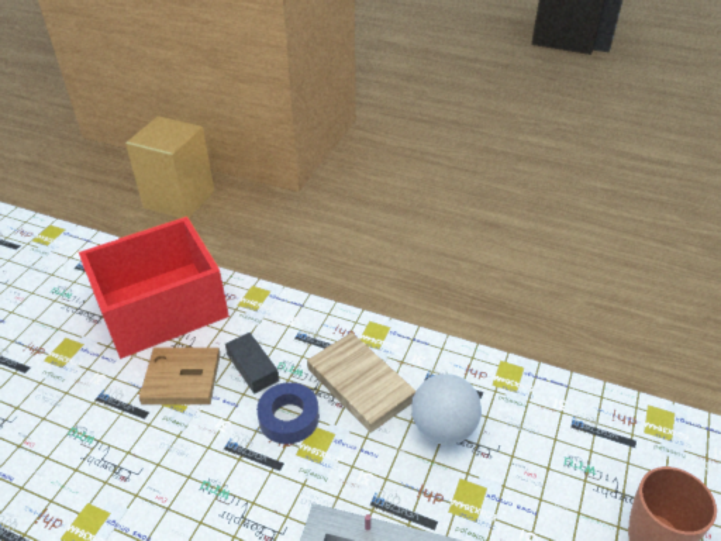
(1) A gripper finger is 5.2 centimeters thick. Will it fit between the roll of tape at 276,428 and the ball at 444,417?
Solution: Yes.
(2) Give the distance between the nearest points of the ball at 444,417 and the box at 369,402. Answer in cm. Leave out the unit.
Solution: 1.2
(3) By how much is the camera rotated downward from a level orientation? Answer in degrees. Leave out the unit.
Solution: 43
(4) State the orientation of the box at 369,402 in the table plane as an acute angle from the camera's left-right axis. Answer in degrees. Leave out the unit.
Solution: 50
